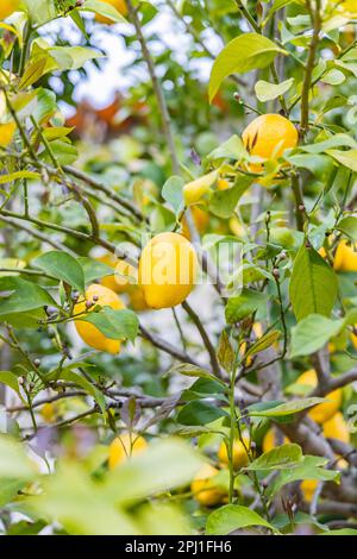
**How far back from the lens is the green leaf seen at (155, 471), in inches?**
Depth: 31.8 in.

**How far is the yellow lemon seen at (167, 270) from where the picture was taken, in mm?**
1360 mm or so.

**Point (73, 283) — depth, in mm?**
Looks like 1378 mm.

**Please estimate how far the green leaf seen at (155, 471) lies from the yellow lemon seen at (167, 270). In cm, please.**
I'd say 56.9 cm.

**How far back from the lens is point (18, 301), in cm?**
It's roughly 135.6 cm from the lens.

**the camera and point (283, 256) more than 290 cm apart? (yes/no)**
No

